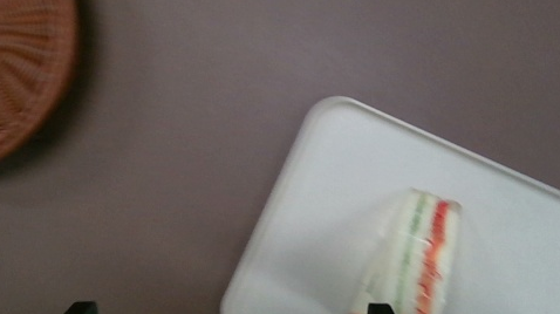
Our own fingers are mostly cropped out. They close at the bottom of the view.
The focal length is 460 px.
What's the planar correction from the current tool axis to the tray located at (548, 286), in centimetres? The gripper should go 26.7 centimetres right and 10.0 centimetres down.
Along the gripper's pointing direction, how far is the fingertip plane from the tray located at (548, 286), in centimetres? Still 23.2 centimetres.
